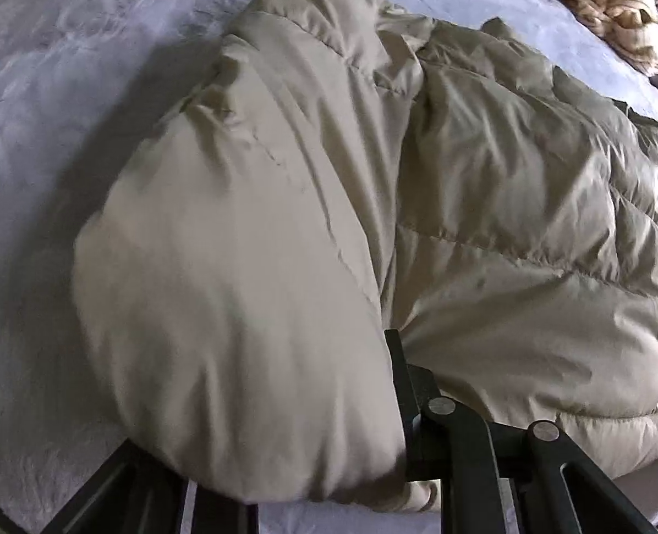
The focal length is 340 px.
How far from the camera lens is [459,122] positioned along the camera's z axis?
5.27 inches

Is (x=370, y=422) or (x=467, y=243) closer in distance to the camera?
(x=370, y=422)

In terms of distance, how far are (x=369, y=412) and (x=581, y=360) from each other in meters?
0.105

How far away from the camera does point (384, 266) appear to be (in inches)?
4.92

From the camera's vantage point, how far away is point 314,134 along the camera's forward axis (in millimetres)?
111

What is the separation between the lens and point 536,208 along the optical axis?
0.402 ft

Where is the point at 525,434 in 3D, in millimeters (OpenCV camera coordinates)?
(47, 41, 65)

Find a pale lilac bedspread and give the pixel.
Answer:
(44, 110)

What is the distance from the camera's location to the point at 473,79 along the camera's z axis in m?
0.149

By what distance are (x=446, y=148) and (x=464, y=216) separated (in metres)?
0.031

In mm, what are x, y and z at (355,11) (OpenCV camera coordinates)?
(12, -138, 145)

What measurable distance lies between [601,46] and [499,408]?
2.404 feet

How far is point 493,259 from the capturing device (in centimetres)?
12.3

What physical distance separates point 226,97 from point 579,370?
0.160 meters

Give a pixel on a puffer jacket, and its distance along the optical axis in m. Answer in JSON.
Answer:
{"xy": [484, 208], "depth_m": 0.124}

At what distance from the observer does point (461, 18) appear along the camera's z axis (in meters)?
0.267

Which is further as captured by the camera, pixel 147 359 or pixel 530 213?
pixel 530 213

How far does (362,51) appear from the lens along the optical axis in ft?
0.460

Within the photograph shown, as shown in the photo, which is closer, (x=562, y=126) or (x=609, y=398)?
(x=609, y=398)
